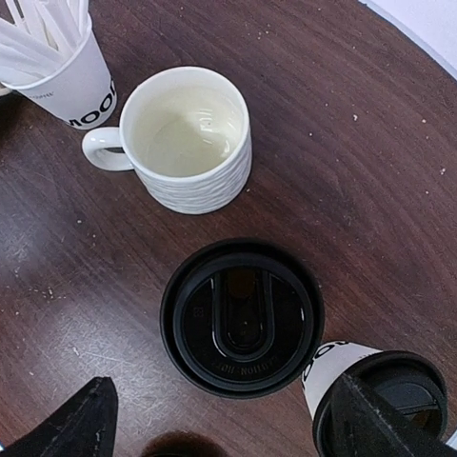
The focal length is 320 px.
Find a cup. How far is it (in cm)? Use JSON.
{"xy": [183, 132], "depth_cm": 29.0}
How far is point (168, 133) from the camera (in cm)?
29.0
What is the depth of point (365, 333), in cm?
26.4
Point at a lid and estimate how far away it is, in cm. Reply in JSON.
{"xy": [243, 308], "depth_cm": 15.7}
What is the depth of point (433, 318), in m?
0.26
